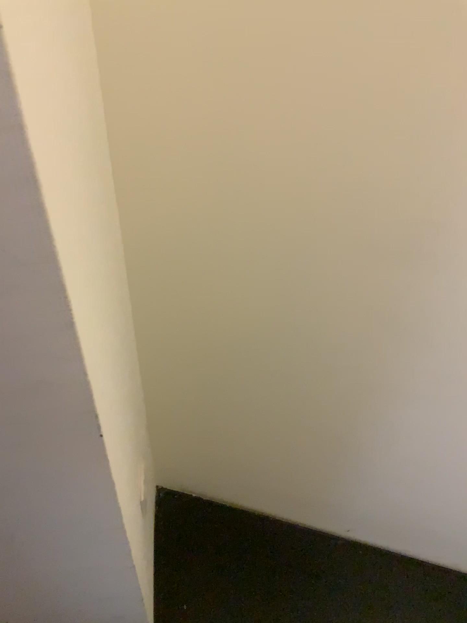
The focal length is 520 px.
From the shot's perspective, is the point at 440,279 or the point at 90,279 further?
the point at 440,279

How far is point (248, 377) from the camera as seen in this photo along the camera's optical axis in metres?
1.07

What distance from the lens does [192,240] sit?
2.85ft

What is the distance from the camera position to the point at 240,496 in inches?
56.4

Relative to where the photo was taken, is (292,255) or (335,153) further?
(292,255)

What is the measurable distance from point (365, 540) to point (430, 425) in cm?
55

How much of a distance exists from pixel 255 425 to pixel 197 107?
0.73 m

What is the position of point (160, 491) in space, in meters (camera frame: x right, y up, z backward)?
(-0.21, -0.54, -1.50)

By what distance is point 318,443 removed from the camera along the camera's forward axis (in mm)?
1158

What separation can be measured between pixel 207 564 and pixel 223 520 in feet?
0.40

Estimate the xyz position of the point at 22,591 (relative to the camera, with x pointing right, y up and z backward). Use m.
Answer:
(-0.38, -0.51, -0.94)

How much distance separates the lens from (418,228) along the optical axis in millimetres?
733

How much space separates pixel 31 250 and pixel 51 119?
0.11m

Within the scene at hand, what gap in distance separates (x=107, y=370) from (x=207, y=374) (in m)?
0.42

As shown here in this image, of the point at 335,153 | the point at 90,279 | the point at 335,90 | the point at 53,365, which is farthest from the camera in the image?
the point at 335,153

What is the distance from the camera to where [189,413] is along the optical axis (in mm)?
1225

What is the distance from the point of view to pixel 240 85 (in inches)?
26.3

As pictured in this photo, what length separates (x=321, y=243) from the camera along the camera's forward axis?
799mm

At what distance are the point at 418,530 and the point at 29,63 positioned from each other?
1324 mm

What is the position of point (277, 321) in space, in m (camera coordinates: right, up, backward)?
(0.08, -0.03, -0.94)

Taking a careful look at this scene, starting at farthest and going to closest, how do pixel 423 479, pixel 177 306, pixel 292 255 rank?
pixel 423 479, pixel 177 306, pixel 292 255

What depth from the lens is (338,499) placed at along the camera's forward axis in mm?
1295

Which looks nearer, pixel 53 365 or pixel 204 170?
pixel 53 365
